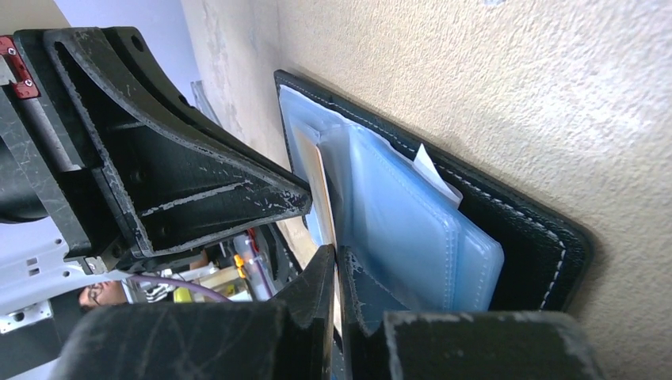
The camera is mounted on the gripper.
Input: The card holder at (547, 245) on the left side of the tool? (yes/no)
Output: no
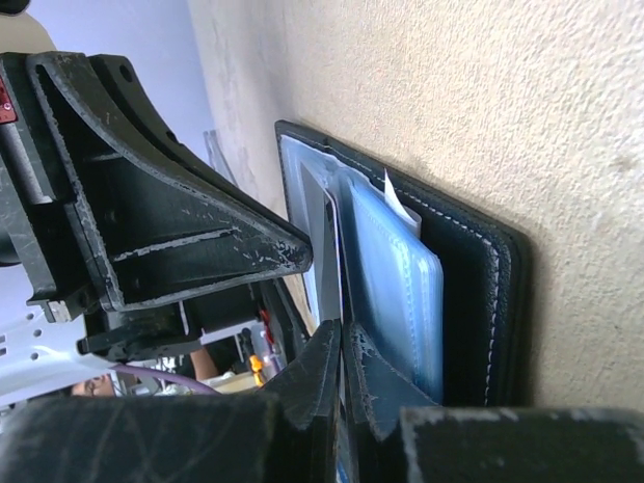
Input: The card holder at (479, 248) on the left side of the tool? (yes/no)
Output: no
